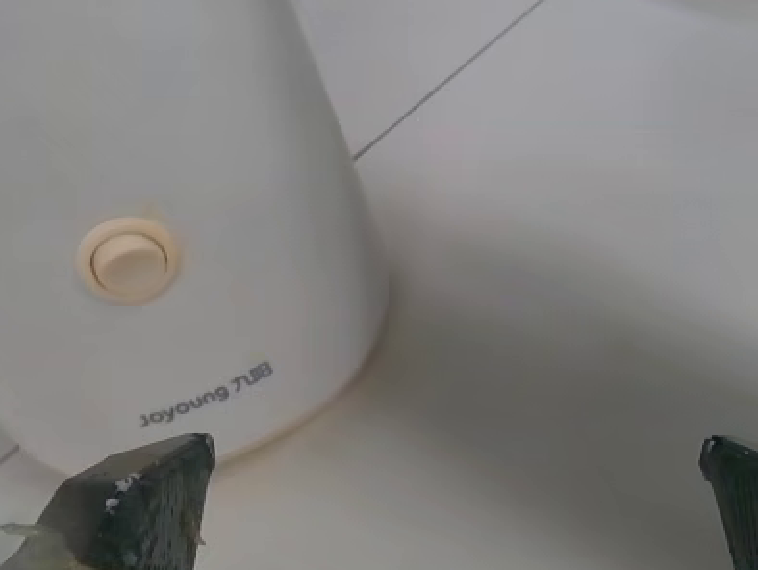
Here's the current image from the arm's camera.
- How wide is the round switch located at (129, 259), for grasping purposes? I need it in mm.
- Around 22 mm, I'd say.
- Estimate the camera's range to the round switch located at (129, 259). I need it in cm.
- Approximately 17.6 cm.
